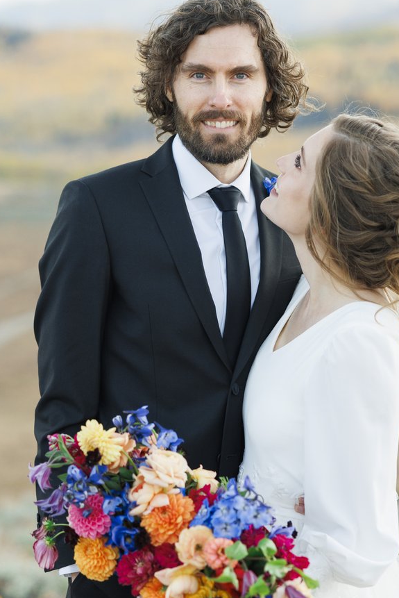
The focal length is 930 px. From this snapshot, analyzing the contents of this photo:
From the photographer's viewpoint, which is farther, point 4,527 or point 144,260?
point 4,527

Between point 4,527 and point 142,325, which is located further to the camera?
point 4,527

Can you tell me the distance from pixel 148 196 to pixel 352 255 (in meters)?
0.72

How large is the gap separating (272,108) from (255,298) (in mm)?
929

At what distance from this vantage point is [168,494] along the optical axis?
2056 mm

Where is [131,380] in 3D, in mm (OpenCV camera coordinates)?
(-204, 246, 2809)

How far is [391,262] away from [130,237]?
799 mm

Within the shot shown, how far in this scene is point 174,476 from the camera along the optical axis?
2.06 meters

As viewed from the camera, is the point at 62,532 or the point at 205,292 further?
the point at 205,292

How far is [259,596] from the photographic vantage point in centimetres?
196

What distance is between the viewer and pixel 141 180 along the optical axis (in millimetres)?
2950

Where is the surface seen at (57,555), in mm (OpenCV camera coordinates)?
(-372, 670, 2455)

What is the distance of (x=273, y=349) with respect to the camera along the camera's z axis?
2.77 m

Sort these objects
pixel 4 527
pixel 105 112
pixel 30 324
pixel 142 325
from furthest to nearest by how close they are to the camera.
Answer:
pixel 105 112, pixel 30 324, pixel 4 527, pixel 142 325

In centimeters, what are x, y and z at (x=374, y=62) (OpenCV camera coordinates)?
(432, -585, 2303)

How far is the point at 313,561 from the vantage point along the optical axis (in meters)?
2.36

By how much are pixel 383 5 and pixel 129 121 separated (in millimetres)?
9066

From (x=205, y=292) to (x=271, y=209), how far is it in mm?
316

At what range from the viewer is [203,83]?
3.03 meters

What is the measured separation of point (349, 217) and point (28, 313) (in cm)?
1595

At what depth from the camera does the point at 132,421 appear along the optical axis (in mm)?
2244

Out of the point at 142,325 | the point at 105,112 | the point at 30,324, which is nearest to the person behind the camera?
the point at 142,325

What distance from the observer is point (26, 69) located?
934 inches
